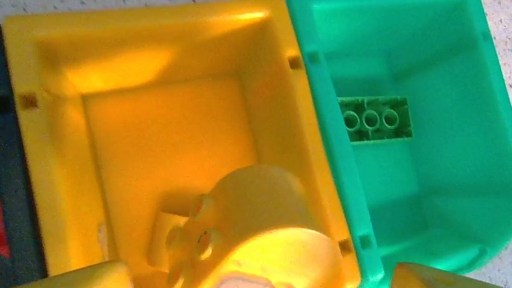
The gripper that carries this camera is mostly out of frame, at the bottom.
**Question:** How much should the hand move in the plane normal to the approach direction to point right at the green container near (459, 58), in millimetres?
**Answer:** 121 right, 37 up

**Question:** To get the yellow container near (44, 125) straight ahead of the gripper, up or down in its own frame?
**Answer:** up

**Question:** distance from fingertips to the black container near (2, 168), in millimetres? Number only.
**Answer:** 102

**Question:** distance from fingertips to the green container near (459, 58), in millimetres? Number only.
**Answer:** 189

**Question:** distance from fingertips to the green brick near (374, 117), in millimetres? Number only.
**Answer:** 170

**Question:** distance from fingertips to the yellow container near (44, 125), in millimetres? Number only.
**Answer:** 98

